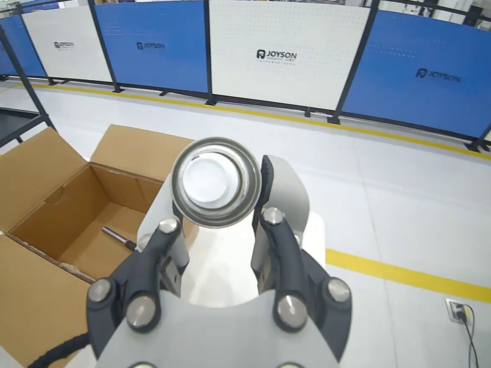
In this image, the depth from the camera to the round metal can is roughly 8.9 cm.
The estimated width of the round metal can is 4.2 cm.
